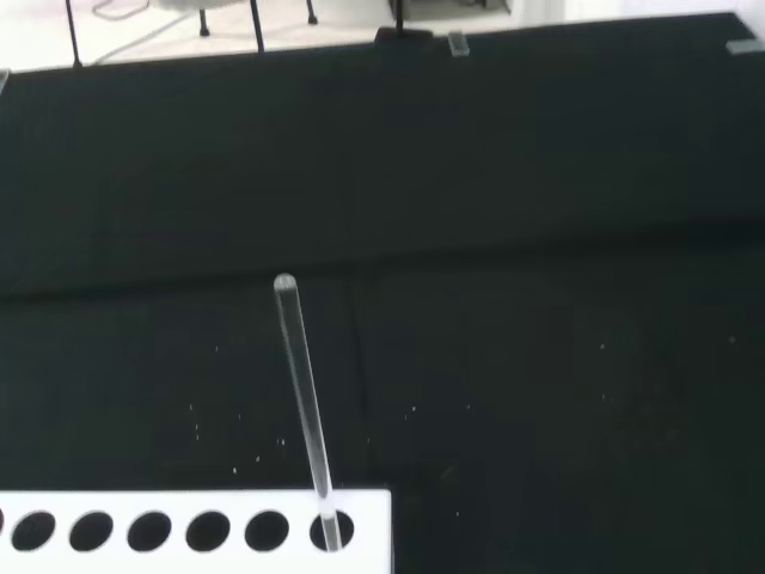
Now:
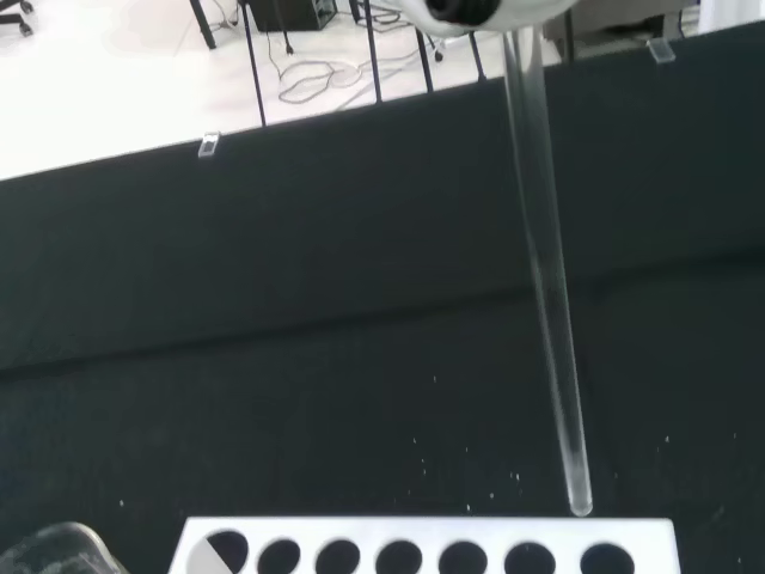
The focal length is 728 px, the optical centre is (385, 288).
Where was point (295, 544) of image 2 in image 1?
[51, 516]
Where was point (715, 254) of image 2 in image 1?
[476, 245]
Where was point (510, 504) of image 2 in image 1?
[273, 468]
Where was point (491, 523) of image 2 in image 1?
[238, 495]
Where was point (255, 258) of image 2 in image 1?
[40, 214]
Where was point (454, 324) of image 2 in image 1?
[241, 296]
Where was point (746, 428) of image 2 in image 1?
[477, 402]
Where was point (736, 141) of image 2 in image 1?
[509, 140]
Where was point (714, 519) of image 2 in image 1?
[440, 480]
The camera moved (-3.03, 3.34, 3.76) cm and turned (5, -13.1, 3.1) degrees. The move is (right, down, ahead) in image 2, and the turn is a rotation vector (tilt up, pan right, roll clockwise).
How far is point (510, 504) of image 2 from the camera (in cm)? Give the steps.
Same point in image 1: (273, 468)
Lens distortion: small
Corrected for the turn = (273, 468) rotated by (-5, 13.1, -3.1) degrees = (452, 537)
Parallax in x = 452 - 510 = -58 px
Pixels from centre = 452 - 385 = 67 px
Depth = (focal length * move right - pixels from centre * move ahead) / parallax = (728 * (-3.03) - 67 * 3.76) / (-58) = (-2205.84 - 251.92) / (-58) = -2457.76 / (-58) = 42.4 cm
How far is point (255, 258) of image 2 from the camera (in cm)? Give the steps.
Same point in image 1: (40, 214)
Lens distortion: small
Corrected for the turn = (40, 214) rotated by (-5, 13.1, -3.1) degrees = (226, 294)
Parallax in y = 294 - 258 = 36 px
Pixels from centre = 294 - 288 = 6 px
Depth = (focal length * move down - pixels from centre * move ahead) / parallax = (728 * 3.34 - 6 * 3.76) / 36 = (2431.52 - 22.56) / 36 = 2408.96 / 36 = 66.9 cm
